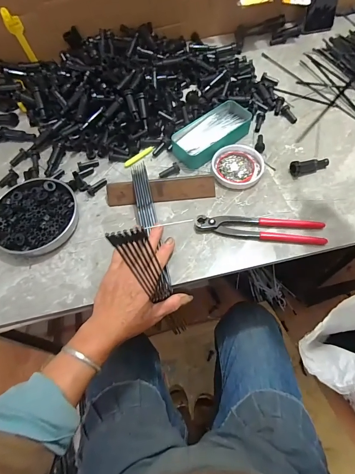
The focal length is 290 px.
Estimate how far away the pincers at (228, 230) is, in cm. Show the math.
Edge pixels: (195, 228), (327, 239)
True span ≈ 20.5 cm
Span in pixels = √((327 − 195)² + (239 − 228)²) = 132 px
Distance from the camera = focal length × true span ÷ span in pixels = 290 × 20.5 ÷ 132 = 45.0 cm
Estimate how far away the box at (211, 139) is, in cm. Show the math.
Edge pixels: (175, 158), (249, 111)
True span ≈ 15.9 cm
Span in pixels = √((249 − 175)² + (158 − 111)²) = 88 px
Distance from the camera = focal length × true span ÷ span in pixels = 290 × 15.9 ÷ 88 = 52.4 cm
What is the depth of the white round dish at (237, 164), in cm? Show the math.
Edge pixels: (211, 167), (264, 167)
True span ≈ 9.4 cm
Span in pixels = 264 − 211 = 53 px
Distance from the camera = focal length × true span ÷ span in pixels = 290 × 9.4 ÷ 53 = 51.4 cm
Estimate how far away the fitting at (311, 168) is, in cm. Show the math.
Edge pixels: (288, 171), (329, 161)
True span ≈ 7.2 cm
Span in pixels = √((329 − 288)² + (171 − 161)²) = 42 px
Distance from the camera = focal length × true span ÷ span in pixels = 290 × 7.2 ÷ 42 = 49.7 cm
